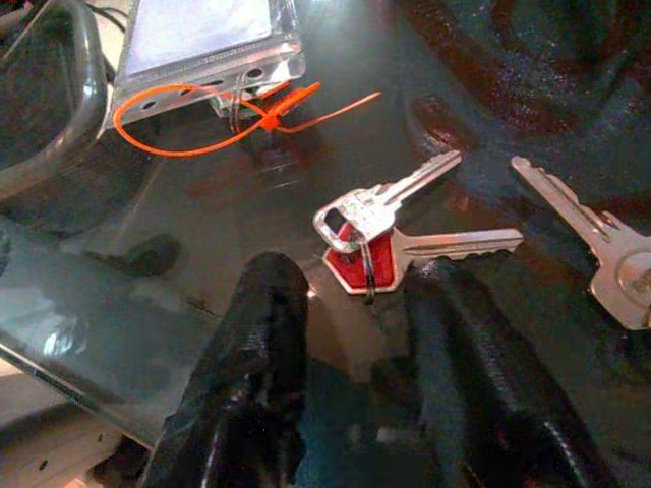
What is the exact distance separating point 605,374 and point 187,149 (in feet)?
0.47

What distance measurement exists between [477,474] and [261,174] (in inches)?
4.23

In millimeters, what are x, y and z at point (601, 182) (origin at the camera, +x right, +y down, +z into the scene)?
(79, -16, 115)

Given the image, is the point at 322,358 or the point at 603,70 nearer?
the point at 322,358

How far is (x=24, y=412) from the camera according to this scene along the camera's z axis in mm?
265

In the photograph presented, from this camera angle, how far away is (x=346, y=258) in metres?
0.11

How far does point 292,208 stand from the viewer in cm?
13.2

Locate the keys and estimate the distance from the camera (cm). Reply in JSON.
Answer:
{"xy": [392, 230], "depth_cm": 11.1}

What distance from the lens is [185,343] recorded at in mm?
123

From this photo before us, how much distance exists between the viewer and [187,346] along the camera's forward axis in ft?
0.40

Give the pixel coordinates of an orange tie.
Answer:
(203, 117)

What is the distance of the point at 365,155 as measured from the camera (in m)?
0.13

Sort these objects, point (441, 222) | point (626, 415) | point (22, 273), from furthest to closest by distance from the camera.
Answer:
point (22, 273)
point (441, 222)
point (626, 415)

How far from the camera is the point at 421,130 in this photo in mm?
133

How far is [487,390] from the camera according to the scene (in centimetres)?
6.2

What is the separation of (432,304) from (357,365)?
3.2cm

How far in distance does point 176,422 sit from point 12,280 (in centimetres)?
12.6

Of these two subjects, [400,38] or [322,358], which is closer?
[322,358]

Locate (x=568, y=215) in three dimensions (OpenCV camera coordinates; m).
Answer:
(0.065, -0.007, 0.108)
